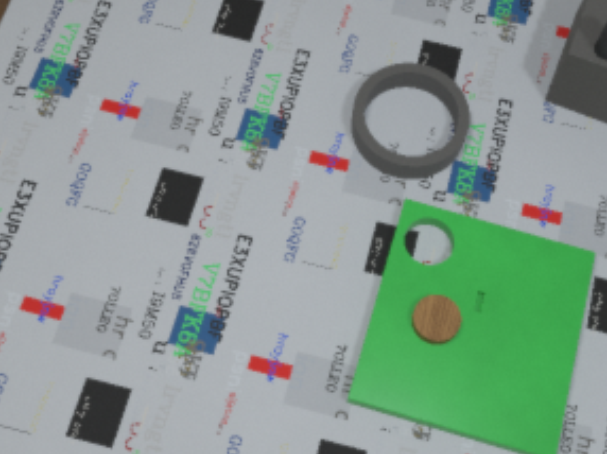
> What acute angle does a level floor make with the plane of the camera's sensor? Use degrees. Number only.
22
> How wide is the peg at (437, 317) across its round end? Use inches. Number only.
1.4
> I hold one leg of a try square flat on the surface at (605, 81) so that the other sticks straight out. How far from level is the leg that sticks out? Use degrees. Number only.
0
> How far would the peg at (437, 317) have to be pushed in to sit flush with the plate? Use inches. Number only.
0.4
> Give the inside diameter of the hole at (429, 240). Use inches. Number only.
1.5
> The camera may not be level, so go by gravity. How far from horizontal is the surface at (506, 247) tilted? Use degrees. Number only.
0
